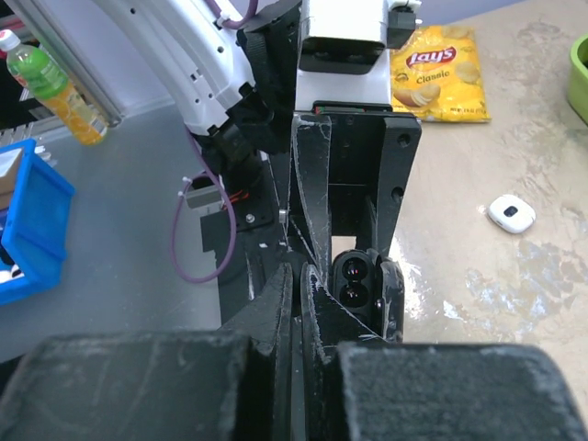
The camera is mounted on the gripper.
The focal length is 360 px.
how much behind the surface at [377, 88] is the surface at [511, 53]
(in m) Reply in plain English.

The camera's distance to the surface at [511, 53] is greater than its distance to the surface at [377, 88] by 0.433 m.

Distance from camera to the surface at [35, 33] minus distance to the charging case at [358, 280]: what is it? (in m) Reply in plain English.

From the viewpoint, the surface at [35, 33] is farther than the charging case at [358, 280] by approximately 0.401 m.

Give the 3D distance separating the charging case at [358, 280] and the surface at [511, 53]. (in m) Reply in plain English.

Going straight from the charging case at [358, 280] to the surface at [511, 53] covers 0.660 m.

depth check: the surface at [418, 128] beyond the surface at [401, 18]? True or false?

True.

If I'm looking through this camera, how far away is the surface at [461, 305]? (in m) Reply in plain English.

The camera sees the surface at [461, 305] at a depth of 0.446 m.

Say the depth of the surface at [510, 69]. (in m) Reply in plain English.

The camera's distance to the surface at [510, 69] comes out to 0.629 m.

